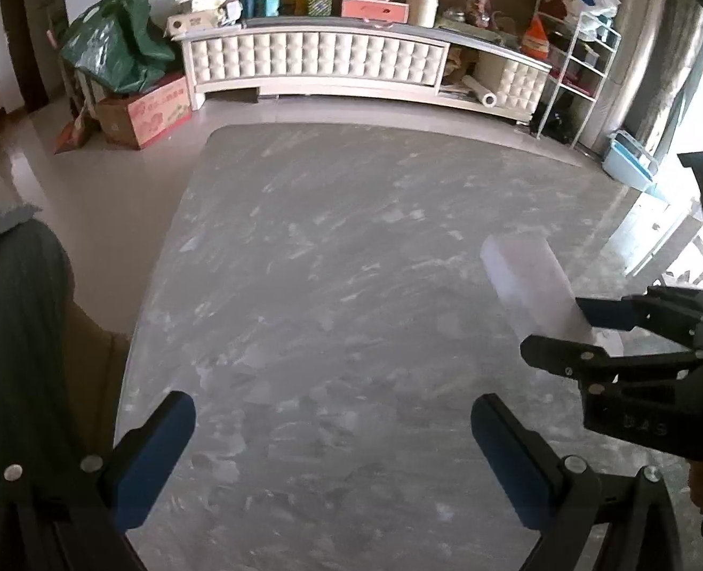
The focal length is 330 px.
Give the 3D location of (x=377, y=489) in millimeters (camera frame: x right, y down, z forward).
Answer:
(14, 98, 136)

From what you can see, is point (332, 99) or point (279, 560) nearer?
point (279, 560)

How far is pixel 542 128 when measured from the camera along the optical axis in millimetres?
1416

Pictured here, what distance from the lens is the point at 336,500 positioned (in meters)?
0.130

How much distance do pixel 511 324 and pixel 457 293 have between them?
4.3 centimetres

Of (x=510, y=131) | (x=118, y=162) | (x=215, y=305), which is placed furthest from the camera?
(x=510, y=131)

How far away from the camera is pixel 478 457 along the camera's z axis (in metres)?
0.148

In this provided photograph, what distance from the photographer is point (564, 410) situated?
166mm

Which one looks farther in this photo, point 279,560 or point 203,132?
point 203,132

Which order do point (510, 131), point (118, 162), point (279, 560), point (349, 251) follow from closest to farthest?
point (279, 560) < point (349, 251) < point (118, 162) < point (510, 131)

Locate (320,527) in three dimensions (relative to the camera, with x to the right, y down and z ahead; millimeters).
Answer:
(-13, 112, 122)

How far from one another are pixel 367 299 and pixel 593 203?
33.8cm

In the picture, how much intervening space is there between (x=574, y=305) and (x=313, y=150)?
0.255 meters

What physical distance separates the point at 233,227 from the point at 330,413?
0.480 ft

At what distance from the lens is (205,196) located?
0.241m

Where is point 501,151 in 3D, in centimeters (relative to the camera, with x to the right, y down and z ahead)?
(18.3, -16.3, 34.3)

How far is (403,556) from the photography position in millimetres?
115

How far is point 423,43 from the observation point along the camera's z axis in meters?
1.064

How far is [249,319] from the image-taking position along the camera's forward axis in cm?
18.2

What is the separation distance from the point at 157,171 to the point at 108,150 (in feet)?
1.327

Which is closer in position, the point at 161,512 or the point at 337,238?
the point at 161,512

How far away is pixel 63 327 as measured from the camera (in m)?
0.302

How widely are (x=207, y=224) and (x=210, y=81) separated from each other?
4.214ft
